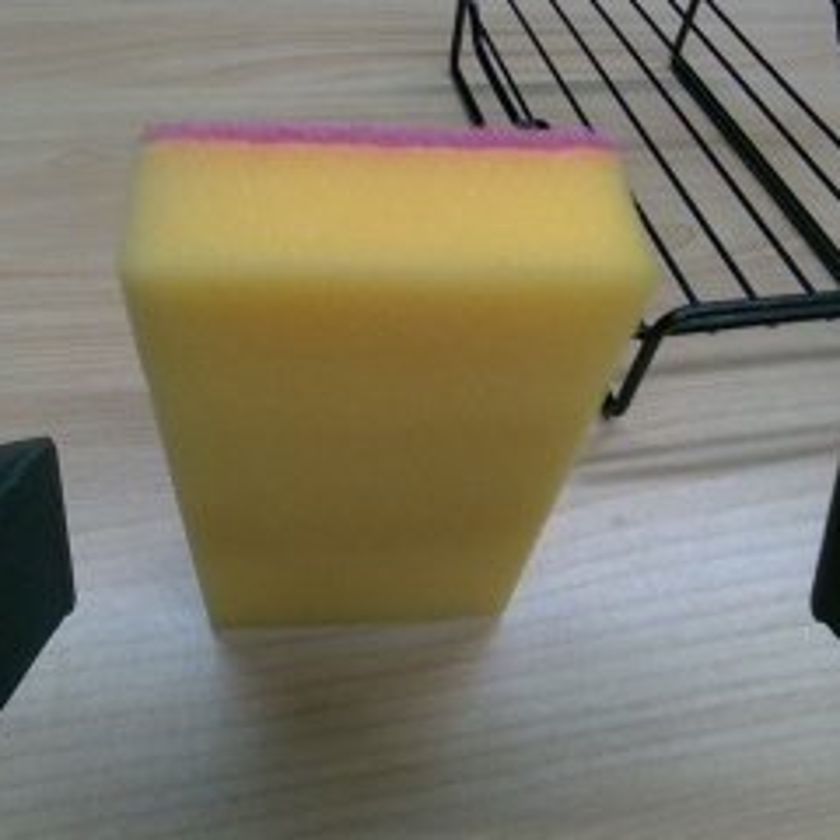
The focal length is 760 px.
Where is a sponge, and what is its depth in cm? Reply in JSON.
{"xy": [386, 278], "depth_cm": 9.6}
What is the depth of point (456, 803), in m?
0.158
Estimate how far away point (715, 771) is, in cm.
16.5
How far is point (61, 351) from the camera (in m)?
0.223
